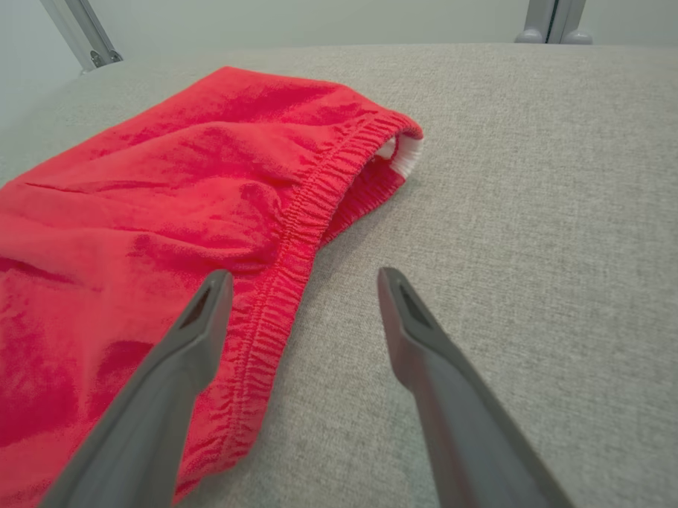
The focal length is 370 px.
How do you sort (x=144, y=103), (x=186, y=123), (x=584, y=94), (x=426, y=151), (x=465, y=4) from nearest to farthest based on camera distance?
(x=186, y=123) → (x=426, y=151) → (x=584, y=94) → (x=144, y=103) → (x=465, y=4)

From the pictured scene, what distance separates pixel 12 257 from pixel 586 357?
24.1 cm

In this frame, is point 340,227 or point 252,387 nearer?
point 252,387

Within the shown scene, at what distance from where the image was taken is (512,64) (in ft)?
0.94

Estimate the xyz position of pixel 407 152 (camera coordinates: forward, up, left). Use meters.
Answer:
(0.192, 0.052, -0.034)

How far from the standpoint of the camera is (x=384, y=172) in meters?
0.20

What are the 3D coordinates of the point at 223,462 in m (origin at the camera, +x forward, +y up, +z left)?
(0.123, -0.072, 0.040)

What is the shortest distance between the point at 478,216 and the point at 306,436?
0.421 ft

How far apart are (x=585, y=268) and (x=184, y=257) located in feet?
0.54

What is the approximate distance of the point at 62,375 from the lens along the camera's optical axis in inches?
5.01

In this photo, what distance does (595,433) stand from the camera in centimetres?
12.9

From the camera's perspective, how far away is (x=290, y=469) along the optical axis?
133 mm

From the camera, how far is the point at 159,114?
0.637ft

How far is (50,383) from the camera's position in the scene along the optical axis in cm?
12.6

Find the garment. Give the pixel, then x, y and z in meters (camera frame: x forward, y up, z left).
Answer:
[127,228], at (0.147, 0.011, 0.091)

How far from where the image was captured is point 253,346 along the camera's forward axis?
0.14 meters

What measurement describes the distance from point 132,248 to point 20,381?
6.7 cm

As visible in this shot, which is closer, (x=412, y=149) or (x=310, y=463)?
(x=310, y=463)
